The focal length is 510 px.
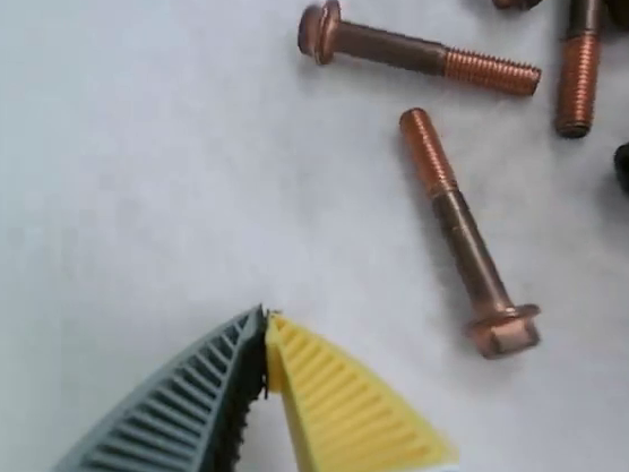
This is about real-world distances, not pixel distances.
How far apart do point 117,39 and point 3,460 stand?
0.557 ft

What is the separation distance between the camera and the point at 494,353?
0.464 feet

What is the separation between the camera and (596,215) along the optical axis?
14.9 centimetres

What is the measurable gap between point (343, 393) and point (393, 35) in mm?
121

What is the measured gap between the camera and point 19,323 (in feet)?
0.638

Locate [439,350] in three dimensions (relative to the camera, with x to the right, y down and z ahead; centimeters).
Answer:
(3.6, 3.3, 15.1)

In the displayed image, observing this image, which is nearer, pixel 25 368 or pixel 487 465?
pixel 487 465

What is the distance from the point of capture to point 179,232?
0.606 ft

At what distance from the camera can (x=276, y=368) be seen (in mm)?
117

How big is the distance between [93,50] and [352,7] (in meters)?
0.113

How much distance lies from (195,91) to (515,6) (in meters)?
0.117

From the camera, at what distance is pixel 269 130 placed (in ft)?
0.604

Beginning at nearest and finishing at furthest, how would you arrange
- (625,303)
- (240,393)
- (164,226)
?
1. (240,393)
2. (625,303)
3. (164,226)

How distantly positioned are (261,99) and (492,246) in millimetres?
96

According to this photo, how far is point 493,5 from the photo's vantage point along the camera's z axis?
6.76 inches

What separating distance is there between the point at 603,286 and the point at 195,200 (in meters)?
0.133

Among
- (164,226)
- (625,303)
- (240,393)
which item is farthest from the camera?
(164,226)

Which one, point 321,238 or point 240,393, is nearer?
point 240,393

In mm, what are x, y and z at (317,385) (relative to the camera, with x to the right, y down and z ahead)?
(1, 30, 104)

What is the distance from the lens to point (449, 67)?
164 millimetres

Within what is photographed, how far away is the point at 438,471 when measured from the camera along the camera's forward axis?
80 millimetres

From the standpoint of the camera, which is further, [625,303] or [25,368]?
[25,368]

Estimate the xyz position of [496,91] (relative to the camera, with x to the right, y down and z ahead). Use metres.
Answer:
(0.058, -0.046, 0.165)
